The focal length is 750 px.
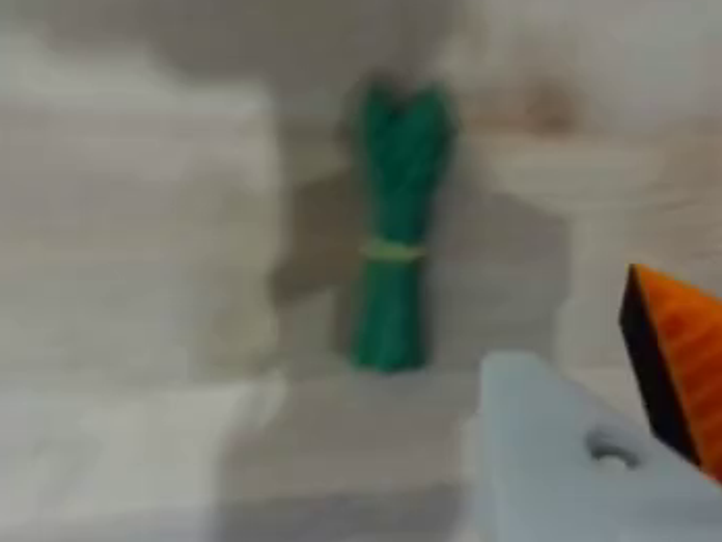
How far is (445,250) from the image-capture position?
283mm

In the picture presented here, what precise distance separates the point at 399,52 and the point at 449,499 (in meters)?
0.177

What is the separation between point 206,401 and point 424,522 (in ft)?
0.336

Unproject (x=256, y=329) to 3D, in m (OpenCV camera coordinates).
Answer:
(-0.037, 0.021, 0.277)

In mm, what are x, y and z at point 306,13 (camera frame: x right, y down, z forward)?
(-18, -85, 252)

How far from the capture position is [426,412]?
298 millimetres

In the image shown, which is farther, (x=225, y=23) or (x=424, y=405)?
(x=424, y=405)

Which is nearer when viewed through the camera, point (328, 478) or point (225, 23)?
point (225, 23)

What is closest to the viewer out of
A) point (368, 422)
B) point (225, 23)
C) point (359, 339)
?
point (225, 23)

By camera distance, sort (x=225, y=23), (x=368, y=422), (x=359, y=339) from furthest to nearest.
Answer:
(x=368, y=422) → (x=359, y=339) → (x=225, y=23)

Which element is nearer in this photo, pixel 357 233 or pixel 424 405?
pixel 357 233

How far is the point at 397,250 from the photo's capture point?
0.255 meters

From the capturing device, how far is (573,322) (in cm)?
30.2

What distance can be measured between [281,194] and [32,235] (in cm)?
7.9

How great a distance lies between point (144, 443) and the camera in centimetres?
27.8

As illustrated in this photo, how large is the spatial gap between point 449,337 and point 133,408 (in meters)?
0.116

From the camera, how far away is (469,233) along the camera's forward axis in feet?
0.930

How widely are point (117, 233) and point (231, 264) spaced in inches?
1.48

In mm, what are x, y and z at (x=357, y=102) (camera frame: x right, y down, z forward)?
(-1, -58, 263)

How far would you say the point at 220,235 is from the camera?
26.6cm

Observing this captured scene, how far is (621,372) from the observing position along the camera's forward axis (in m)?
0.312

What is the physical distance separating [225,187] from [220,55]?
4.3 cm

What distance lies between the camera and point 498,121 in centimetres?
27.4
